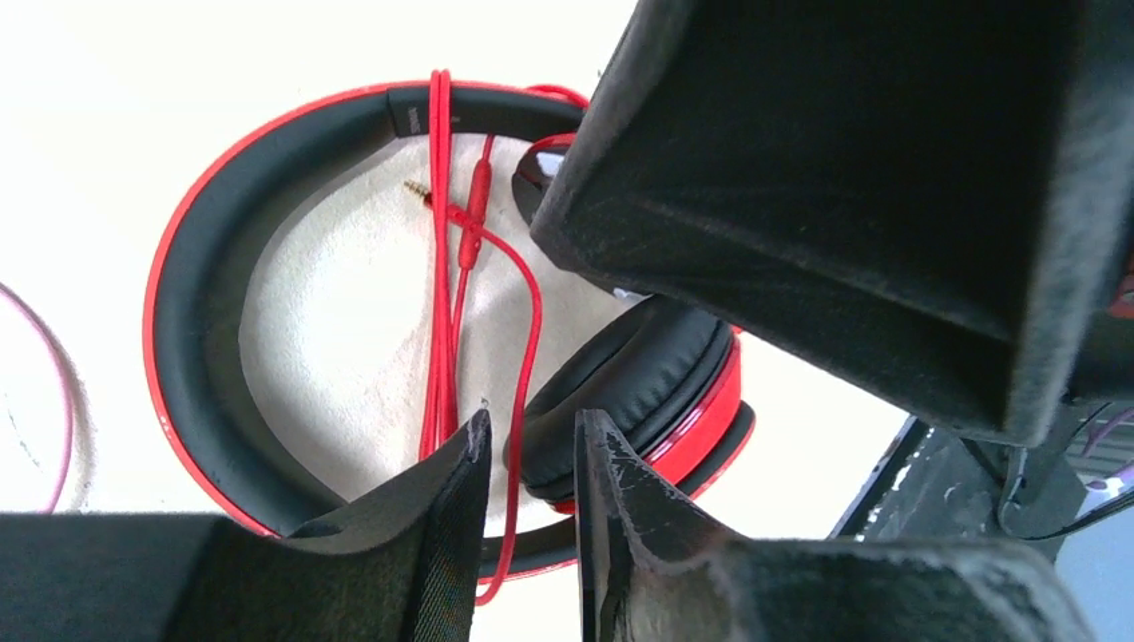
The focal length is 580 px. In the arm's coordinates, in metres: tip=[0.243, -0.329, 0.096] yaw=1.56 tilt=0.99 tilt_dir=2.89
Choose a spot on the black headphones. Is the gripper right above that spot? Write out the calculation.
Black headphones: pixel (655, 368)
Going straight down, the gripper lands at: (479, 413)
Gap right in the picture ≈ 0.032 m
Gap up in the picture ≈ 0.014 m
Picture right, in the arm's axes = (cos(yaw), sin(yaw)) = (cos(1.56), sin(1.56)) = (0.011, 1.000)
Picture up, in the arm's axes = (-sin(yaw), cos(yaw)) = (-1.000, 0.011)
Move = gap right * picture right + gap up * picture up = 0.032 * (0.011, 1.000) + 0.014 * (-1.000, 0.011) = (-0.014, 0.032) m
Target = tip + move = (0.243, -0.329) + (-0.014, 0.032) = (0.229, -0.297) m
Distance to move = sqrt((-0.014)^2 + 0.032^2) = 0.035 m
Lined up (within 0.02 m)? 0.035 >= 0.02, so no
